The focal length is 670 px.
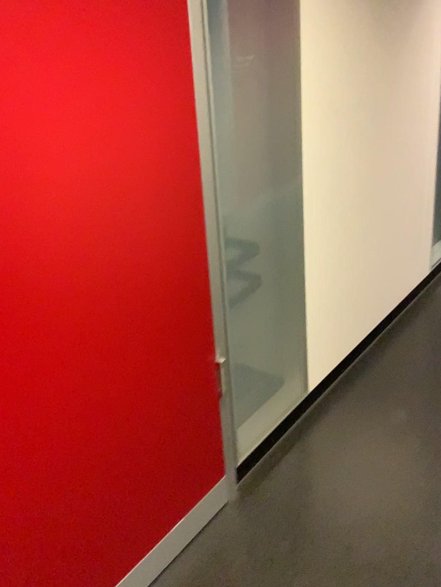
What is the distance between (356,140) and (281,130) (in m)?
0.52

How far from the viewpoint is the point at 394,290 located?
10.1ft

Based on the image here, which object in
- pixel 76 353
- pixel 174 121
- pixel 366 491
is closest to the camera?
pixel 76 353

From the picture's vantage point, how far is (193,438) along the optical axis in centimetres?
192

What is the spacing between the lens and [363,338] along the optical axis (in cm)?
288

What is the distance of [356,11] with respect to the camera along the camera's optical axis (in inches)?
88.7

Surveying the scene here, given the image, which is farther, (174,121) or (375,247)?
(375,247)

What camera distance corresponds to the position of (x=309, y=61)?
2.04 meters

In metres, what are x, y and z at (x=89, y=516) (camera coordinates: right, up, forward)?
(-0.31, -0.52, 1.59)

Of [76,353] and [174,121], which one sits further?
[174,121]

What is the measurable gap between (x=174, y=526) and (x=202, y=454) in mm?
210

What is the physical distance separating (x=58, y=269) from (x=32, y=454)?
1.29ft

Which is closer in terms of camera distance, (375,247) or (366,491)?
(366,491)

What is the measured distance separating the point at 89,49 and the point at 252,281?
94 centimetres

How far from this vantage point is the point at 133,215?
1508mm

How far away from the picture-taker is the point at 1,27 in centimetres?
113

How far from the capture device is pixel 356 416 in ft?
8.16

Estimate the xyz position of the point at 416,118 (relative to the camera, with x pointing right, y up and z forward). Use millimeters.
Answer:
(842, 754, 2856)

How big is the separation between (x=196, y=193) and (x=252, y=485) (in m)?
1.00

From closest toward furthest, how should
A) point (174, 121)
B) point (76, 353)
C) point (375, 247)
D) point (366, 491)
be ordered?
point (76, 353), point (174, 121), point (366, 491), point (375, 247)

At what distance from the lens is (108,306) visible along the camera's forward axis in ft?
4.91

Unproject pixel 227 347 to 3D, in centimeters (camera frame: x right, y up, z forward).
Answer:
(2, -16, 198)

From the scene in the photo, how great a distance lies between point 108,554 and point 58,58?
118 cm
